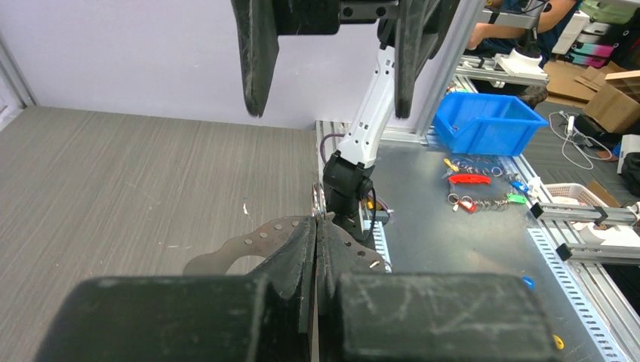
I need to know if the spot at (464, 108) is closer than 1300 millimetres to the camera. Yes
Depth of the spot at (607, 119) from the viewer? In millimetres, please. The depth is 2652 millimetres.
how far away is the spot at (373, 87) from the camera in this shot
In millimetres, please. About 525 millimetres.
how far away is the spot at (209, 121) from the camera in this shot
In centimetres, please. Estimated at 84.6 centimetres.
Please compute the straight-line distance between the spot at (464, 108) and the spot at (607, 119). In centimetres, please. Roughly 261.7 centimetres.
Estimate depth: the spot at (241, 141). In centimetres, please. 80.7 centimetres from the camera.
